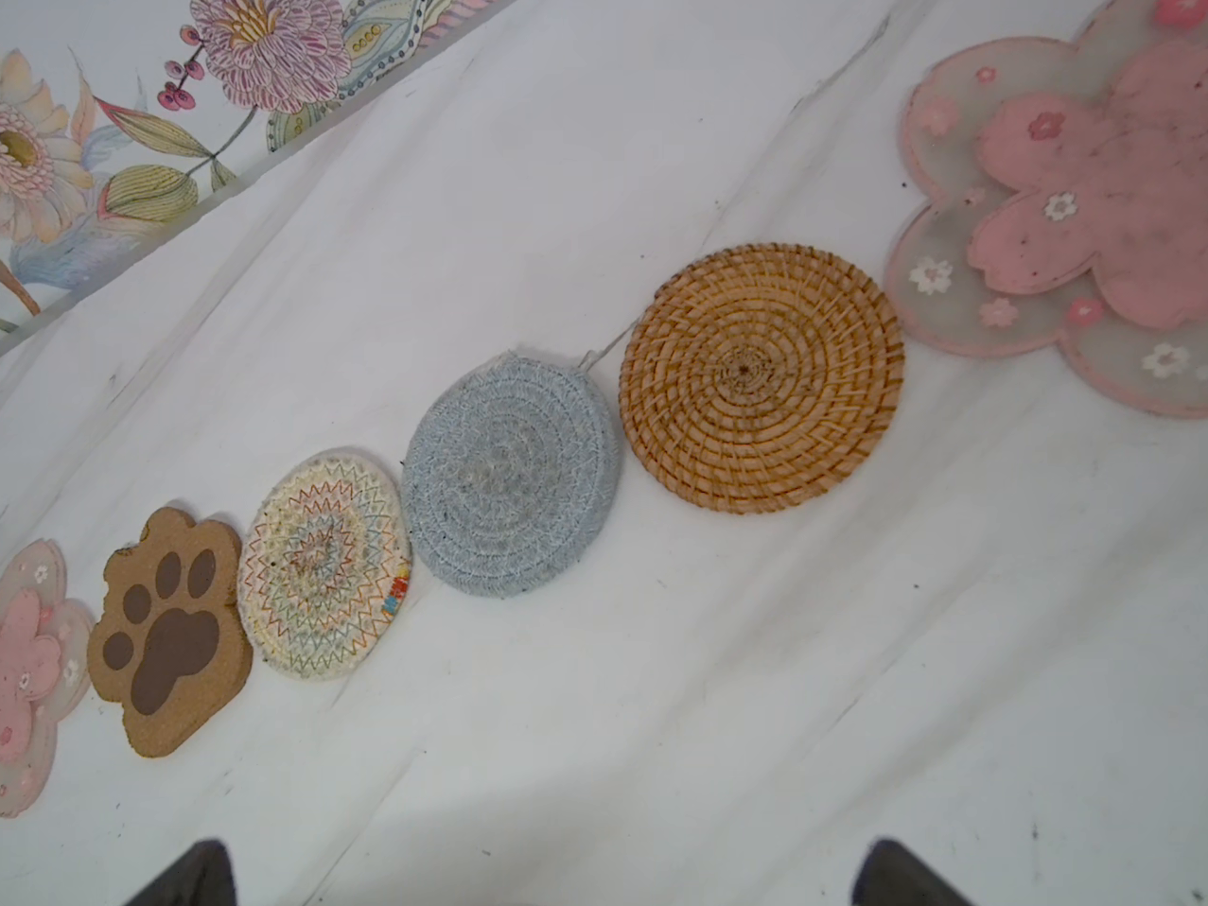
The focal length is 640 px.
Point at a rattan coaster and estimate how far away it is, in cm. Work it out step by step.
Location: (761, 374)
Edges: (621, 374), (900, 383)
Size in pixels = sqrt((900 - 621)^2 + (383 - 374)^2) = 279 px
Real size ≈ 10.6 cm
Distance = focal length * real size / size in pixels = 640 * 10.6 / 279 = 24.3 cm
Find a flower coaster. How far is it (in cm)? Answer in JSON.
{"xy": [17, 635], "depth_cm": 40.5}
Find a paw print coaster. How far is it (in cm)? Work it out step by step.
Location: (168, 647)
Edges: (153, 513), (180, 744)
Size in pixels = sqrt((180 - 153)^2 + (744 - 513)^2) = 233 px
Real size ≈ 12.5 cm
Distance = focal length * real size / size in pixels = 640 * 12.5 / 233 = 34.3 cm
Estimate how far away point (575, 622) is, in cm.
26.5
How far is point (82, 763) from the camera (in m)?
0.36
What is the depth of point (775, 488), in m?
0.24
